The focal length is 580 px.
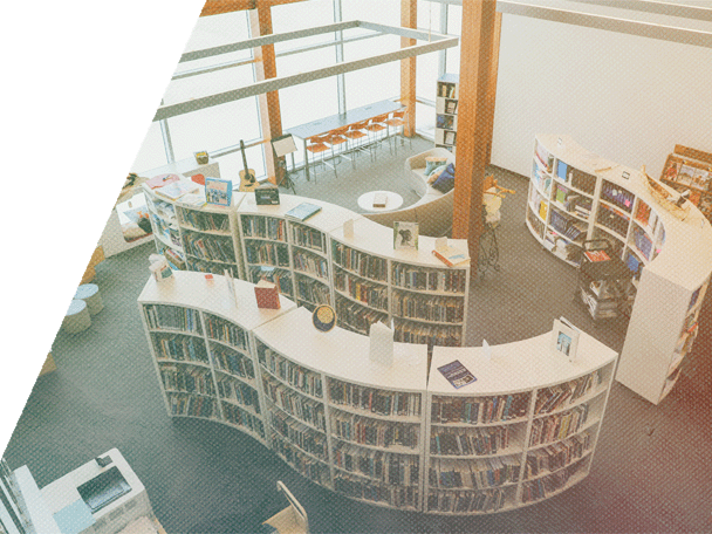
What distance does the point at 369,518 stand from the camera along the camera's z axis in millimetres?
5999

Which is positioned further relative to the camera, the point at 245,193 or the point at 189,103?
the point at 245,193

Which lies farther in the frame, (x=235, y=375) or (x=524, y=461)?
(x=235, y=375)

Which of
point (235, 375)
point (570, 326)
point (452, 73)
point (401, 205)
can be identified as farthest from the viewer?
point (452, 73)

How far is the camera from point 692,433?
668 centimetres

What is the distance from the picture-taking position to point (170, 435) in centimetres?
707

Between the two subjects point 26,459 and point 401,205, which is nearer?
point 26,459

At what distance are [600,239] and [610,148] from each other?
107 inches

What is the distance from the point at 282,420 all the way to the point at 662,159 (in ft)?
26.9

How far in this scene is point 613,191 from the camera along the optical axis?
8890mm

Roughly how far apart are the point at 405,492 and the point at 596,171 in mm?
5867

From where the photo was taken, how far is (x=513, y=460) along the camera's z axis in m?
5.72

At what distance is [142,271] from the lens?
1030cm

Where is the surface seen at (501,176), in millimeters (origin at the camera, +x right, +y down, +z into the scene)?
(3281, -2043, 13025)

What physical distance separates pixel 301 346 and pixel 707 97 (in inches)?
313

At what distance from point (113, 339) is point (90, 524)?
396cm

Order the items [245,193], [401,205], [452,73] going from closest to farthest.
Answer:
1. [245,193]
2. [401,205]
3. [452,73]

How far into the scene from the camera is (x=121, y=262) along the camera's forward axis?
10553 mm

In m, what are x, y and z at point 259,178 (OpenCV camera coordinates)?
(-2.25, -2.06, 13.60)

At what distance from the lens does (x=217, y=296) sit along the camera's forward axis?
661 cm

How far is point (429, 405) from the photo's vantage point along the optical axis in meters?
5.39

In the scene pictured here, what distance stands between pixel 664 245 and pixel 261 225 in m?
5.39

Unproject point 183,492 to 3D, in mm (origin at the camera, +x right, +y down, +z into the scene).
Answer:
(-1886, 2462, 6371)
